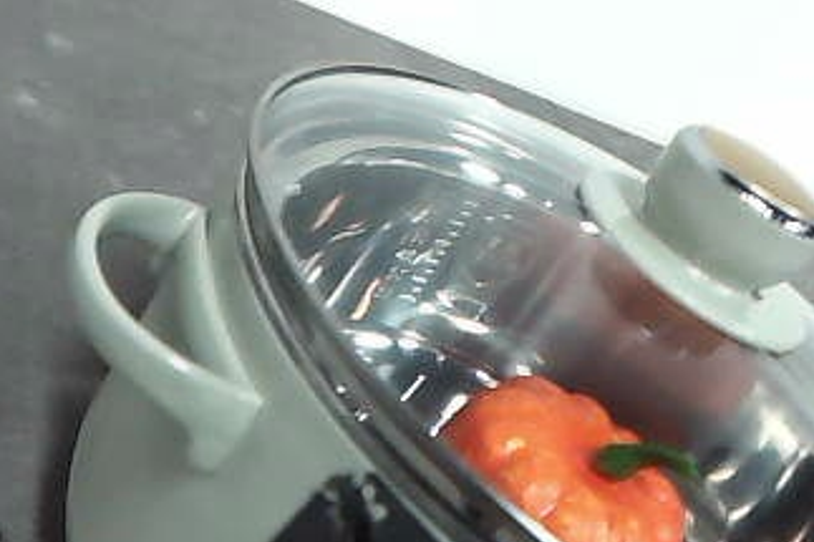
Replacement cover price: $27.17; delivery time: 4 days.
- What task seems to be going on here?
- The robot seems to be handling a covered pot that has something inside it, perhaps to take off or put on its cover.
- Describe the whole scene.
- A pale green pot with a loop handle sits on a grey surface, covered by a clear lid with a pale green knob. An orange pumpkin-shaped item with a green stem can be seen through the lid. The area beyond the grey surface is bright white.
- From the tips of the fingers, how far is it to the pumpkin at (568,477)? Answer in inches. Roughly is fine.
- Approximately 8 inches.
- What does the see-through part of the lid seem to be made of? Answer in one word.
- Glass
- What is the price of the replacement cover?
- The replacement cover costs $27.17.
